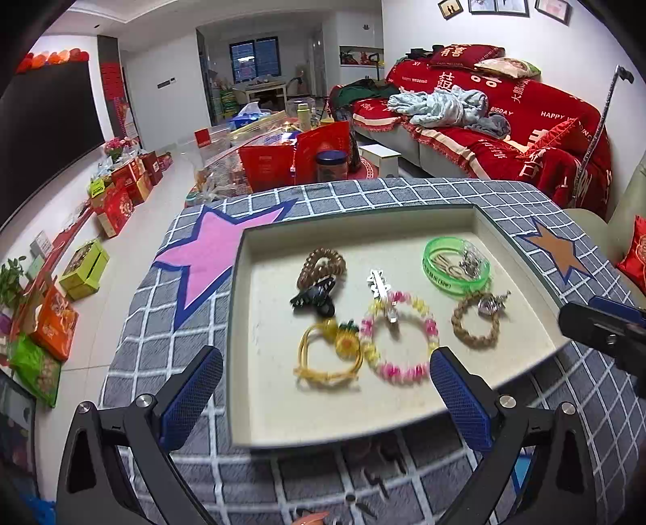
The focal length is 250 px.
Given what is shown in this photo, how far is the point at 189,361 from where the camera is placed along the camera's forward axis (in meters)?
0.184

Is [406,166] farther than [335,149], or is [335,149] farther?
[406,166]

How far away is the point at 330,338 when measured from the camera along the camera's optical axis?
192mm

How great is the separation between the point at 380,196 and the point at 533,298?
0.861 ft

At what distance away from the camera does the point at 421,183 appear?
0.382m

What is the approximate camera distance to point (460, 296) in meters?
0.211

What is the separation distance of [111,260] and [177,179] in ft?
4.118

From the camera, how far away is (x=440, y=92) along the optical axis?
47.09 inches

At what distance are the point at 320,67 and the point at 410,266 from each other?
5.834 m

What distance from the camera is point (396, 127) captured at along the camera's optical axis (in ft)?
4.778

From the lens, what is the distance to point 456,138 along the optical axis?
1.039 metres

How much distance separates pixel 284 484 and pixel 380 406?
8.5cm

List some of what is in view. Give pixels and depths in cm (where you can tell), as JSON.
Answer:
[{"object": "yellow hair tie", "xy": [329, 355]}, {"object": "silver clip", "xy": [382, 289], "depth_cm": 21.3}, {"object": "red sofa", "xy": [528, 111]}, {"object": "pink-and-yellow bead bracelet", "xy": [399, 335]}, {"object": "green bangle", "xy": [456, 266]}, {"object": "brown coil tie", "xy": [320, 265]}]

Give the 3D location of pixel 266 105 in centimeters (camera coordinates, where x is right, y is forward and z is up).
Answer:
(-130.3, 440.6, 373.4)

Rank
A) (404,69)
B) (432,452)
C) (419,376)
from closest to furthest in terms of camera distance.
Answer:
(432,452)
(419,376)
(404,69)

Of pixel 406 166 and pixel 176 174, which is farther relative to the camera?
pixel 176 174

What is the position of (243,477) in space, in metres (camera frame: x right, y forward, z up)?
(-0.055, 0.119, -0.134)

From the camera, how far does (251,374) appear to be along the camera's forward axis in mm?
175
